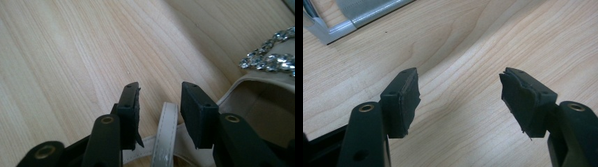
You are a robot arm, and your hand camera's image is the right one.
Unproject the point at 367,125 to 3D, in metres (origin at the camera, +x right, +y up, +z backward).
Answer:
(-0.035, -0.017, -0.062)

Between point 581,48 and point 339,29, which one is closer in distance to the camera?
point 339,29

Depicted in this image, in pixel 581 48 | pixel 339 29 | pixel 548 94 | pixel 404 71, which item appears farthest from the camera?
pixel 581 48

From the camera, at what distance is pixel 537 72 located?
0.166 meters

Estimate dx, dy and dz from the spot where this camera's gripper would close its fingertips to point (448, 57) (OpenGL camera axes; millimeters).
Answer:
(-7, 24, -56)

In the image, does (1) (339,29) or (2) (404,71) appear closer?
(2) (404,71)

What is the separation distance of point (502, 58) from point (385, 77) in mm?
127

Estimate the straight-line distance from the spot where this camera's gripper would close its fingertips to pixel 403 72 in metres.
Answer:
0.037

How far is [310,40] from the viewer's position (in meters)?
0.158

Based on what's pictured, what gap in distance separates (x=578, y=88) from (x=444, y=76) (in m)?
0.148

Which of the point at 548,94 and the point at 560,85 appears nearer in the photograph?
the point at 548,94

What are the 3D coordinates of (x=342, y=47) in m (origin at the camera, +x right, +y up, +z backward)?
(-0.114, 0.038, -0.158)

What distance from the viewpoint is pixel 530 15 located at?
18.7cm

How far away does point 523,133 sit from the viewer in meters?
0.148

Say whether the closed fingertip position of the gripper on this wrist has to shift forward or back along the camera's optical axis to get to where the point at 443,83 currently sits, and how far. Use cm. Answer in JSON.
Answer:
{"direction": "forward", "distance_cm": 4.8}

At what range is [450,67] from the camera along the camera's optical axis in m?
0.161

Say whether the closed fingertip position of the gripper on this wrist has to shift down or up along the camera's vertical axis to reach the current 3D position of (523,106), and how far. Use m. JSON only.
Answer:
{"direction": "down", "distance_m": 0.017}

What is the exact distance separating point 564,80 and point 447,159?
0.151 meters

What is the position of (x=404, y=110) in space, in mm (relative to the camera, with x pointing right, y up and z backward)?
(-24, -15, -81)

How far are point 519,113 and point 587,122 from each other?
3.2 centimetres

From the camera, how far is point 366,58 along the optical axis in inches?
6.18

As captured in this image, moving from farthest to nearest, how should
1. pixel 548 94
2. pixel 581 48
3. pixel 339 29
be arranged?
pixel 581 48, pixel 339 29, pixel 548 94

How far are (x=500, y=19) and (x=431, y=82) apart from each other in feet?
0.374

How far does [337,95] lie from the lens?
14.5cm

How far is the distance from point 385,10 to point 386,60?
0.059 metres

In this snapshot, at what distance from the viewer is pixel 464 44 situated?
0.169 metres

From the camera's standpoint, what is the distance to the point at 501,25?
180 millimetres
